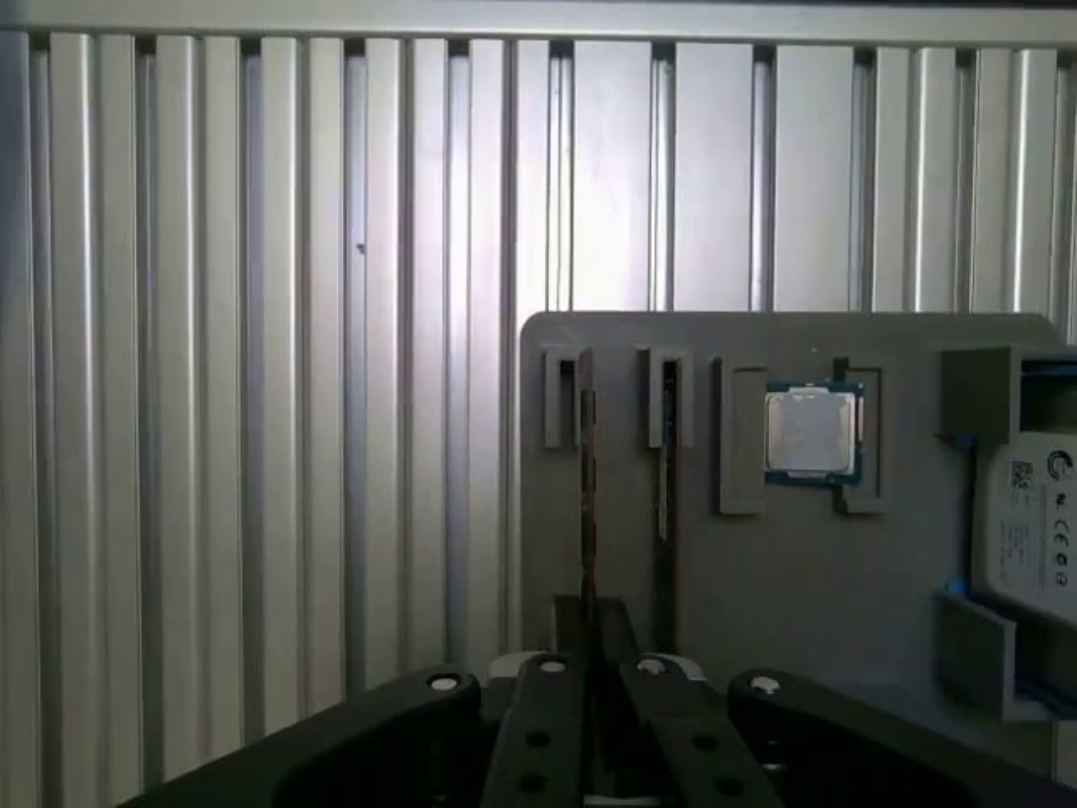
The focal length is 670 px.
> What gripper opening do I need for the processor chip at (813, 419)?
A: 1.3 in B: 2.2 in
A: 1.3 in
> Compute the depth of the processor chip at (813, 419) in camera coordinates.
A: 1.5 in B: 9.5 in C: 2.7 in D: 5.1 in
B: 9.5 in
